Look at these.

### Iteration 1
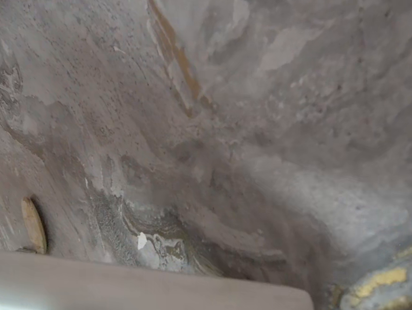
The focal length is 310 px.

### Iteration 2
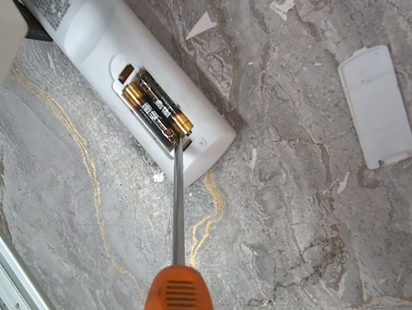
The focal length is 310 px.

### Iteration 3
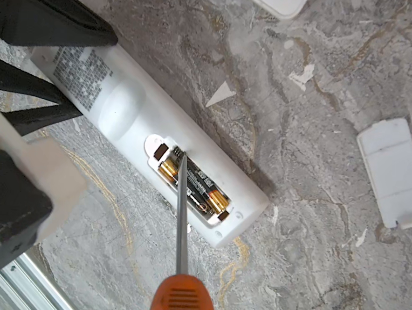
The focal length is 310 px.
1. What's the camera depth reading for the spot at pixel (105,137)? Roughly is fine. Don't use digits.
Two hundred thirty millimetres
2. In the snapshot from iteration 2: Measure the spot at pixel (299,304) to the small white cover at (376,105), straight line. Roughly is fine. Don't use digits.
One hundred twenty-four millimetres
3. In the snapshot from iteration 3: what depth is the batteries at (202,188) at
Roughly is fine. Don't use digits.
Two hundred one millimetres
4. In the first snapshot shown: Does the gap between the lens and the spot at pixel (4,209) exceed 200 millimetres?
Yes
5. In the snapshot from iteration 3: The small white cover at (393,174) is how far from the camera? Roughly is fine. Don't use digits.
One hundred ninety-two millimetres
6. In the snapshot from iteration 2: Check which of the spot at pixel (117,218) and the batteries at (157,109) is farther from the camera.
The spot at pixel (117,218)
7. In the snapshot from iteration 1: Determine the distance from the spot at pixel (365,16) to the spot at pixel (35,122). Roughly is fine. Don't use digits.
Two hundred forty-two millimetres
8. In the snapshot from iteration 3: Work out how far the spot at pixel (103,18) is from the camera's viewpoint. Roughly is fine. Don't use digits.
Two hundred twelve millimetres
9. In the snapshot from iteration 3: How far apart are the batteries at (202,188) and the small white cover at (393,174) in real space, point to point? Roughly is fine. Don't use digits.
One hundred twelve millimetres
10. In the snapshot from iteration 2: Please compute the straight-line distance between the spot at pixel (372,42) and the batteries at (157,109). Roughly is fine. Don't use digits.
One hundred twenty-five millimetres
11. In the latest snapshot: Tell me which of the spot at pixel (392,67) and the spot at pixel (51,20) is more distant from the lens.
The spot at pixel (392,67)
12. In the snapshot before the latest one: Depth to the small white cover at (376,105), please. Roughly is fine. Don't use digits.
One hundred eighty-eight millimetres
